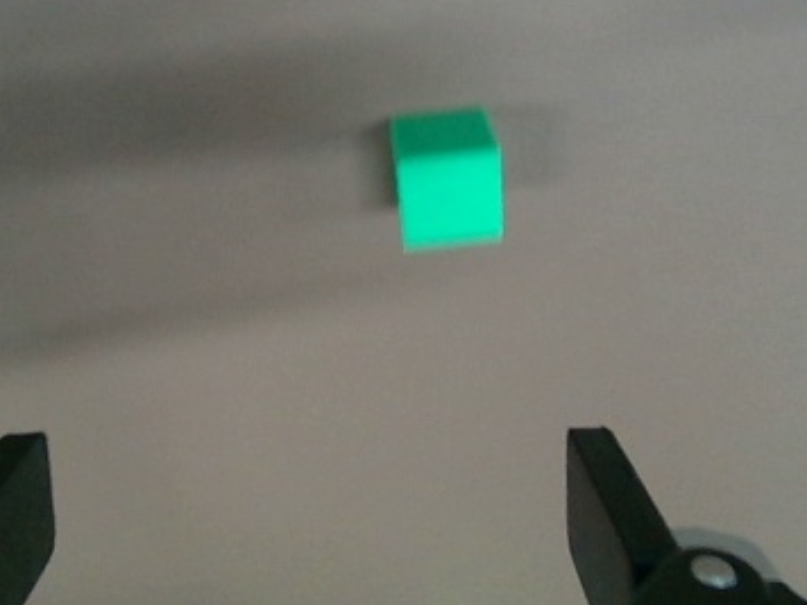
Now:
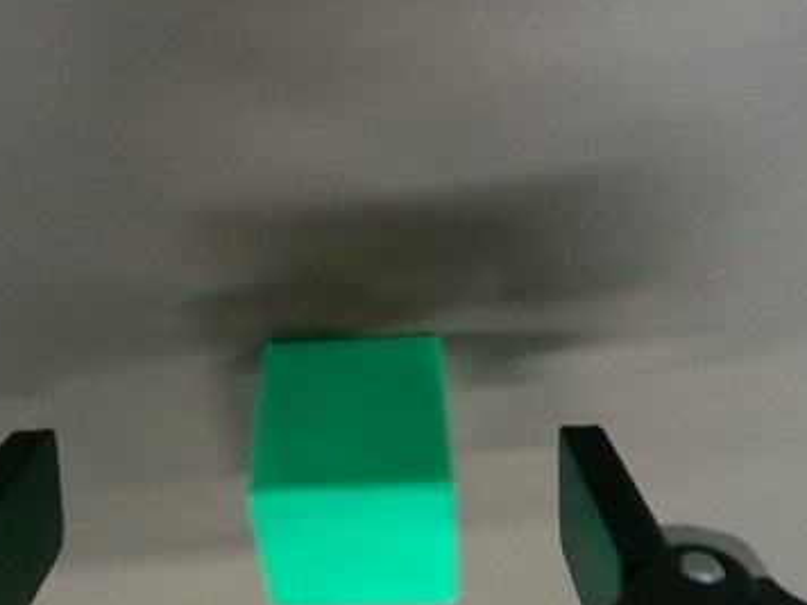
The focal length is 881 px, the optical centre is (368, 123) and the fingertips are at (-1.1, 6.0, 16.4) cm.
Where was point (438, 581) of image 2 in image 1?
[492, 217]
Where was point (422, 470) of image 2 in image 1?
[482, 141]
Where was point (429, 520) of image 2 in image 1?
[486, 173]
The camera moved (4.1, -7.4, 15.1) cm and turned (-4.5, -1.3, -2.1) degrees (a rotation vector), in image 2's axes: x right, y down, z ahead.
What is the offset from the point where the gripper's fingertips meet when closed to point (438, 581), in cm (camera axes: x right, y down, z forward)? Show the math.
Same point in image 1: (492, 217)
Lens distortion: small
Corrected for the turn = (492, 217) rotated by (4.5, 1.3, 2.1) degrees = (509, 152)
Shift in y = 152 - 581 = -429 px
Pixels from centre = 152 - 123 = 29 px
Depth = (focal length × move down - pixels from centre × move ahead) / shift = (881 × (-7.4) - 29 × 15.1) / (-429) = (-6519.4 - 437.9) / (-429) = -6957.3 / (-429) = 16.2 cm
Right of the camera = (x - centre x) × depth / focal length = (438 - 368) × 16.2 / 881 = 1.3 cm
Down from the camera = (y - centre y) × depth / focal length = (581 - 123) × 16.2 / 881 = 8.4 cm
From the fingertips = (right, down, depth) - fingertips = (1.3, 8.4, 16.2) - (-1.1, 6.0, 16.4) = (2.4, 2.4, -0.2) cm
Between the fingers? no
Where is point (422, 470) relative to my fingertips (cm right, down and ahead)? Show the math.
Same point in image 1: (482, 141)
Lens distortion: small
Corrected for the turn = (482, 141) rotated by (4.5, 1.3, 2.1) degrees = (503, 76)
Shift in y = 76 - 470 = -394 px
Pixels from centre = 76 - 123 = -47 px
Depth = (focal length × move down - pixels from centre × move ahead) / shift = (881 × (-7.4) - (-47) × 15.1) / (-394) = (-6519.4 - (-709.7)) / (-394) = -5809.7 / (-394) = 14.7 cm
Right of the camera = (x - centre x) × depth / focal length = (422 - 368) × 14.7 / 881 = 0.9 cm
Down from the camera = (y - centre y) × depth / focal length = (470 - 123) × 14.7 / 881 = 5.8 cm
From the fingertips = (right, down, depth) - fingertips = (0.9, 5.8, 14.7) - (-1.1, 6.0, 16.4) = (2.0, -0.2, -1.7) cm
Between the fingers? yes
